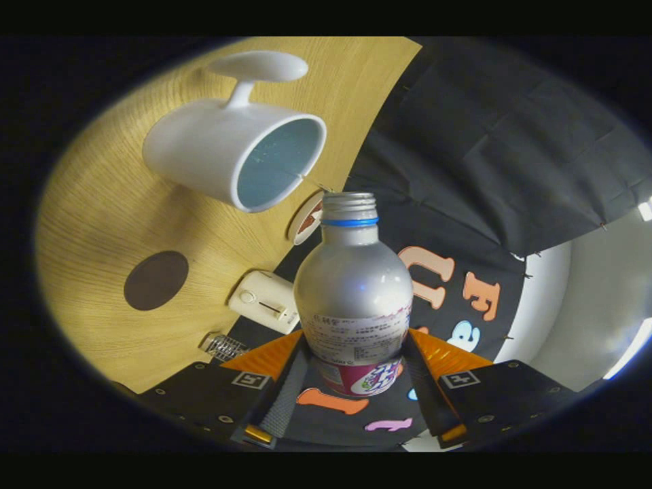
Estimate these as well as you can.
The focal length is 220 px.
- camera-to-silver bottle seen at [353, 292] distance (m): 0.093
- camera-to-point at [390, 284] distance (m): 0.096
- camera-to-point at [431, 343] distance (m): 0.102
